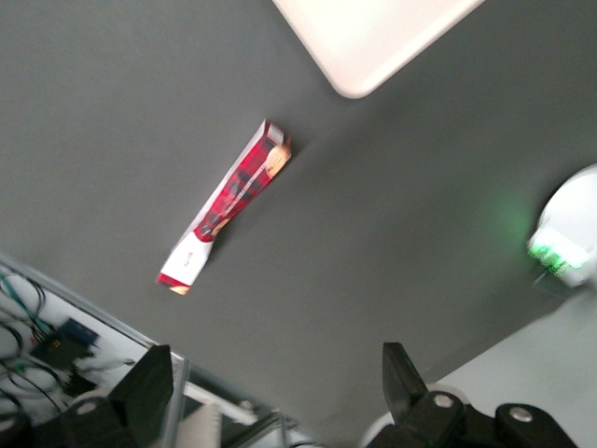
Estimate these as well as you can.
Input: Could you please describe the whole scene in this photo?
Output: A long red and white package with a plaid pattern lies on a plain grey surface, with part of a pale, round-cornered object at the top edge. On the right is a white object with a glowing green light, and at the lower left there are tangled wires and electronic parts. Two dark gripper fingers reach in from the bottom edge.
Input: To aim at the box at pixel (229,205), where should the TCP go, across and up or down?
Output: Approximately 78 millimetres to the left and 31 millimetres up.
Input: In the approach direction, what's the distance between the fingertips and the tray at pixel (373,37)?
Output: 325 millimetres more.
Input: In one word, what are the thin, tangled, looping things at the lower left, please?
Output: Wires
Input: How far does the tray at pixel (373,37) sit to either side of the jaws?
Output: I'd say 104 millimetres to the right.
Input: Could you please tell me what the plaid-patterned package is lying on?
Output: The grey surface
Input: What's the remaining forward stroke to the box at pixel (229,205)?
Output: That'd be 307 millimetres.
